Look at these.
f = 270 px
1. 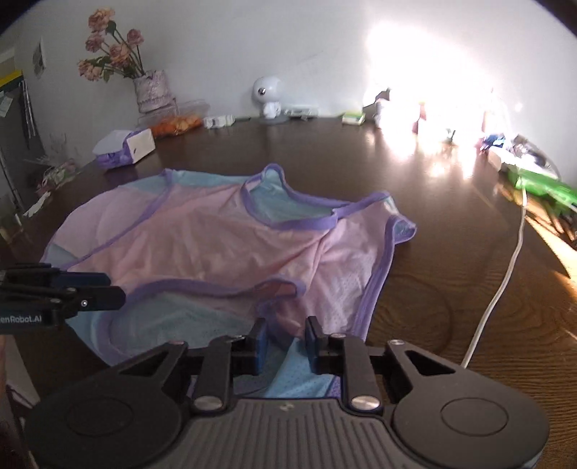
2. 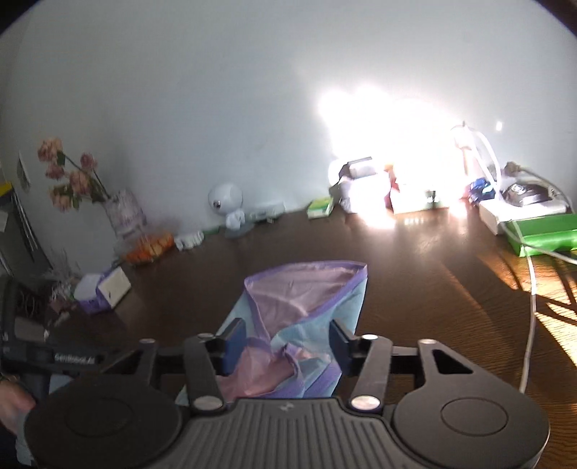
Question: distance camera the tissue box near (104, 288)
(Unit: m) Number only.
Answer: 0.515

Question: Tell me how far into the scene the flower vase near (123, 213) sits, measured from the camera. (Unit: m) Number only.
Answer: 0.798

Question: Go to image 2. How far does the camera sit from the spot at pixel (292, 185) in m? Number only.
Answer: 0.615

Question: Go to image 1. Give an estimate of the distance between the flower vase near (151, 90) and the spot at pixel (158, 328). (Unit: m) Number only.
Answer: 0.887

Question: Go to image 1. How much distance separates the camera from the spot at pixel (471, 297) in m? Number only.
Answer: 0.165

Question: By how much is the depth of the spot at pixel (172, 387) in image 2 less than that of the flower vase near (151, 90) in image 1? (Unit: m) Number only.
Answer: 0.421

